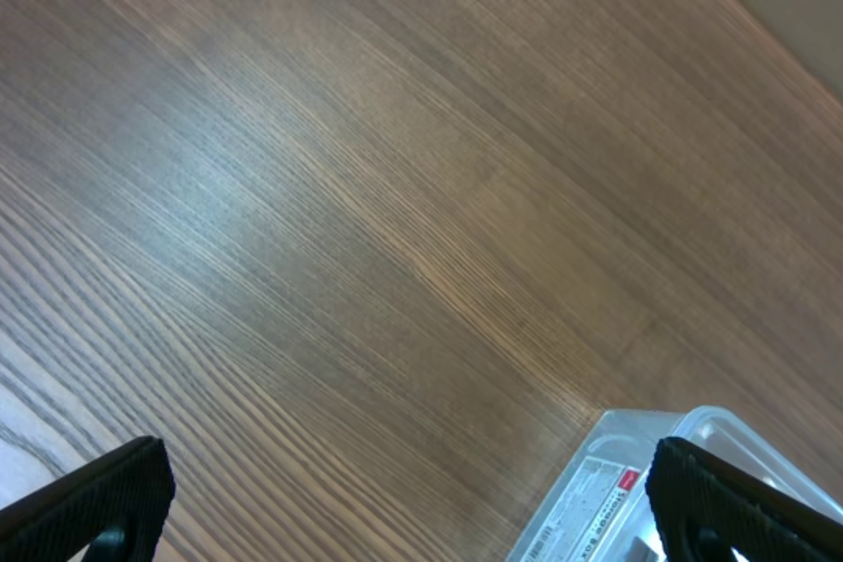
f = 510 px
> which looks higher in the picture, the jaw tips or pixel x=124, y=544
The jaw tips
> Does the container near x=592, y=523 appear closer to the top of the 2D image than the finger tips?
No
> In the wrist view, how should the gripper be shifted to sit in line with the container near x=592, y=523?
Right: 0.096 m, down: 0.164 m
